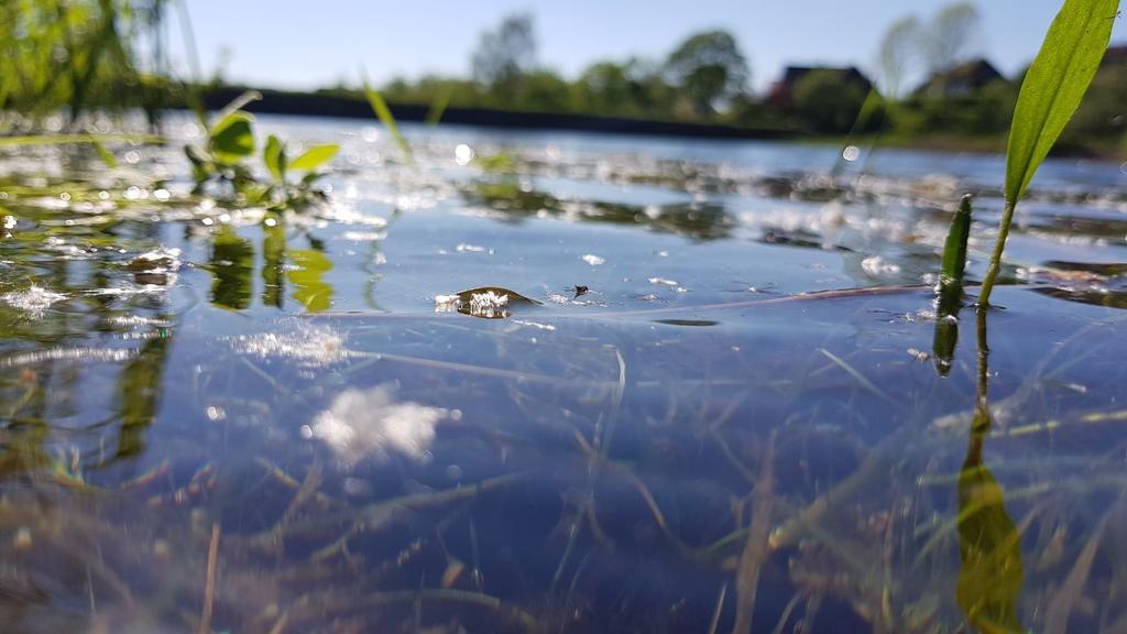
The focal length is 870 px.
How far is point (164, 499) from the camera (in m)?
0.15
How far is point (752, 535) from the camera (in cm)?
15.4
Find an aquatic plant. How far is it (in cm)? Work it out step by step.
Position in the image: (241, 148)
Opposite edges: (185, 145), (323, 193)
Size in the image = √((323 - 185)² + (193 - 145)²) = 146 px
Real size ≈ 7.1 cm
Depth = focal length · real size / size in the image = 870 · 7.1 / 146 = 42.3 cm
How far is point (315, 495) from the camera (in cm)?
15.7
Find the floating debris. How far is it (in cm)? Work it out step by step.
Position in the image: (481, 303)
Opposite edges: (434, 304), (537, 302)
Size in the image = √((537 - 434)² + (304 - 302)²) = 103 px
Real size ≈ 3.1 cm
Depth = focal length · real size / size in the image = 870 · 3.1 / 103 = 26.2 cm
